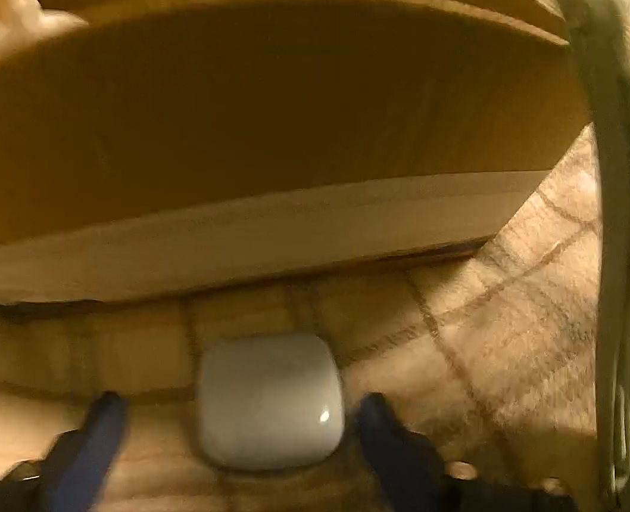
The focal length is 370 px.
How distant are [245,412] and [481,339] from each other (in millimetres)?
85

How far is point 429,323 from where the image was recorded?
13.2 cm

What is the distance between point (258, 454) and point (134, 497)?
0.041 meters

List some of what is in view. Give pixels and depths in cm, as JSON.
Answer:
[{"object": "cardboard box", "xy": [195, 131], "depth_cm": 5.8}, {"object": "small pale case", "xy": [269, 402], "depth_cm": 10.6}]

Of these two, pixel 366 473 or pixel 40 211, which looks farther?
pixel 366 473

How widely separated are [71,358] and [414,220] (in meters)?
0.129

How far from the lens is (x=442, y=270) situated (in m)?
0.146

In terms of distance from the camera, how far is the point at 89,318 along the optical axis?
0.400 ft

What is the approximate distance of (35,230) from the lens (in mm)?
63

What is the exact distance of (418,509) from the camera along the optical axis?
67mm

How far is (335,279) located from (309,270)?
3.1 cm

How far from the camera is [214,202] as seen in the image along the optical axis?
0.074 metres

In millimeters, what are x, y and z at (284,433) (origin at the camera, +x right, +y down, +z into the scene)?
(-8, 53, 100)

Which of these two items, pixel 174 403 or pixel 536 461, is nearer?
pixel 536 461

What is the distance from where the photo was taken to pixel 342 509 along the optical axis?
0.093 m

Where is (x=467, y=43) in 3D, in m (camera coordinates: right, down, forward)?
(0.029, -0.038, 0.054)

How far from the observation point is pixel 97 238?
0.072 metres

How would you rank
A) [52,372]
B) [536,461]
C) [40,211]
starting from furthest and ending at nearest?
[52,372], [536,461], [40,211]
